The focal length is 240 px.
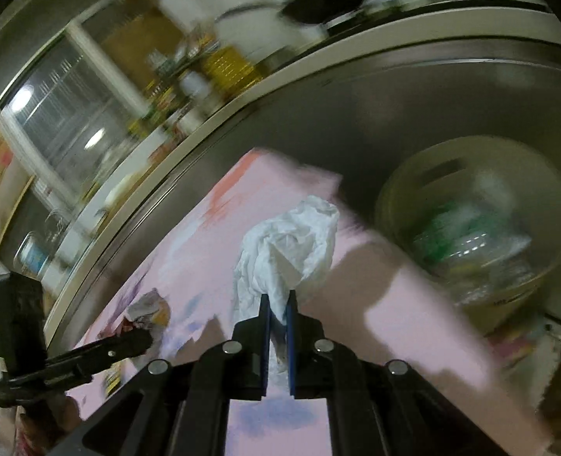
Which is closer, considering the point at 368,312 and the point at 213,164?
the point at 368,312

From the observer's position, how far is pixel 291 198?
279 mm

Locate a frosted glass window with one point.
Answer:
(62,112)

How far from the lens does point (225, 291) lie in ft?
0.801

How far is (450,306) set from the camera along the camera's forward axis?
0.107 m

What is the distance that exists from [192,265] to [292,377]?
0.960ft

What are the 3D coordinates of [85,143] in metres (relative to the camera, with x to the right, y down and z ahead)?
(-1.107, -0.504, 0.962)

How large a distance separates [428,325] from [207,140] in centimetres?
79.4

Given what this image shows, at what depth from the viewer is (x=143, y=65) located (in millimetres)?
955

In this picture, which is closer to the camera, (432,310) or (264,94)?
(432,310)

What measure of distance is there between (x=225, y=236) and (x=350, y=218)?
0.615ft

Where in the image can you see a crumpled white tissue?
(287, 244)

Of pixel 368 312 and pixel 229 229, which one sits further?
pixel 229 229

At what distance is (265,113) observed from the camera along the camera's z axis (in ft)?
2.473

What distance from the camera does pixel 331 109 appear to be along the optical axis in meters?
0.525

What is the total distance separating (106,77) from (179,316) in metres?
1.431

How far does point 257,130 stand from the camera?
0.816 metres

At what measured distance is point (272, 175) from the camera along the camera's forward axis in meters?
0.350

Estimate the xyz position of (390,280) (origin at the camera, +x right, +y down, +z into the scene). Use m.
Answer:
(0.072, 0.033, 0.143)
